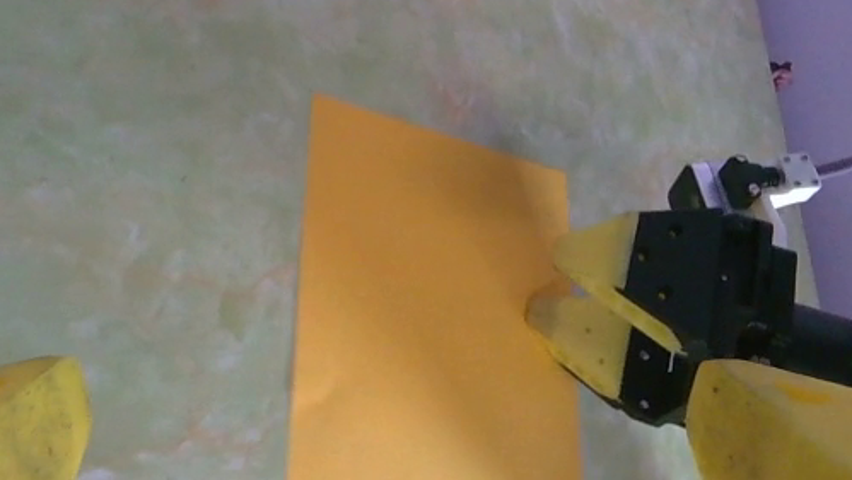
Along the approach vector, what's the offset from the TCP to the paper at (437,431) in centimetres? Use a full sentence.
In the pointing direction, the distance still to close between the jaws and the paper at (437,431) is 14.3 centimetres.
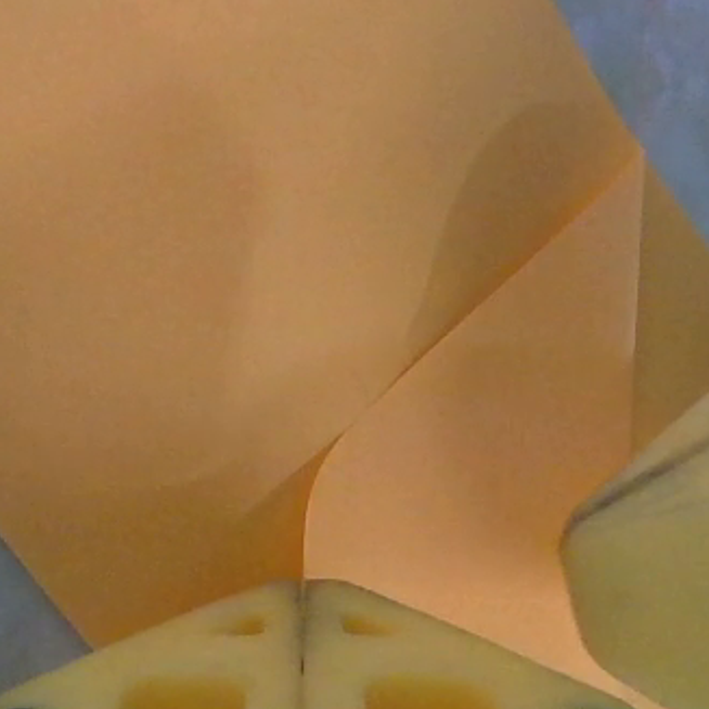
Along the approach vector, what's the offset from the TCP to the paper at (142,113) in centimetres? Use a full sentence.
In the pointing direction, the distance still to close between the jaws and the paper at (142,113) is 2.1 centimetres.
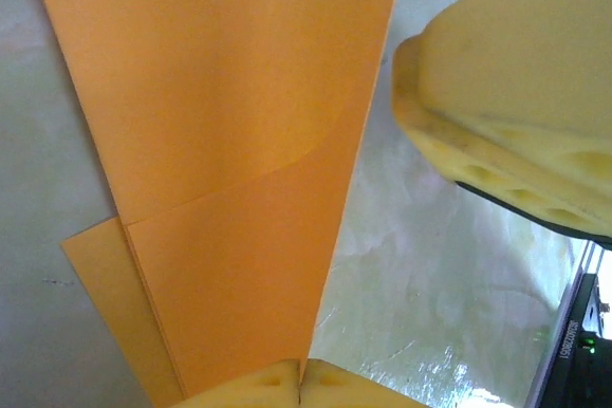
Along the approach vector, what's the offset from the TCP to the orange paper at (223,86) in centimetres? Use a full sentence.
In the pointing direction, the distance still to close between the jaws and the orange paper at (223,86) is 3.4 centimetres.
